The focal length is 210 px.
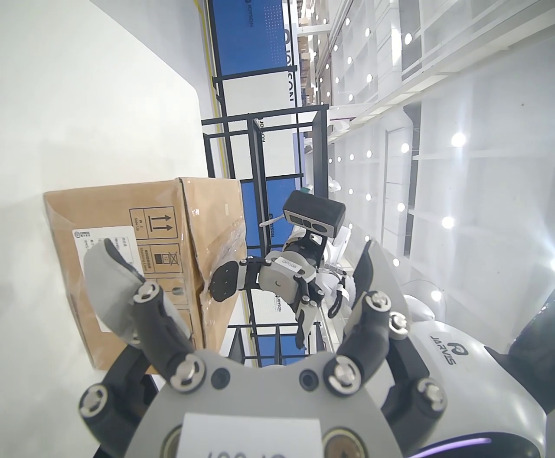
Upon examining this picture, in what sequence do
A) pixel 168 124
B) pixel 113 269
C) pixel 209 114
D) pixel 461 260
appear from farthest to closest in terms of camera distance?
pixel 461 260
pixel 209 114
pixel 168 124
pixel 113 269

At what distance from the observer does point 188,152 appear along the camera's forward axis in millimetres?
599

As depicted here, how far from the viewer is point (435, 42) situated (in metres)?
3.103

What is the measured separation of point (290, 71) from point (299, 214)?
10.691ft

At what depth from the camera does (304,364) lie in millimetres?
64

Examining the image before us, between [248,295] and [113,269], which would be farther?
[248,295]

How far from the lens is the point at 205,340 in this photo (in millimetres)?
232

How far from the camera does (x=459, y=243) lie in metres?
3.987

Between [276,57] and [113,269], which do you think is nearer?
[113,269]

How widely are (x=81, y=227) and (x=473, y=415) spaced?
0.599m

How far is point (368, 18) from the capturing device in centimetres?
396.7

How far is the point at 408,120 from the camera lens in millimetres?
4531

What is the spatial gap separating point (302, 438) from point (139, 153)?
0.462 metres

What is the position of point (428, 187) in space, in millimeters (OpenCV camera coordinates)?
(3688, -1019, 4538)

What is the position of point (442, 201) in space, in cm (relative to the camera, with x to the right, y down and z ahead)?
(378.5, -66.9, 427.9)

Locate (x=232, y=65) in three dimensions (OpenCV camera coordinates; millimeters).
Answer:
(-443, -2235, 2691)

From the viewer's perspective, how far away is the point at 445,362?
349 mm

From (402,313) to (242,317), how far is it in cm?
361.9

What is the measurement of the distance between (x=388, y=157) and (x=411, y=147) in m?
0.673

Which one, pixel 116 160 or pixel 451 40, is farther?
pixel 451 40

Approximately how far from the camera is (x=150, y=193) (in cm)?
19.5

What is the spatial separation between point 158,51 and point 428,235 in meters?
5.807

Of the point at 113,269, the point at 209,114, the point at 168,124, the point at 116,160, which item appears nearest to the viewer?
the point at 113,269
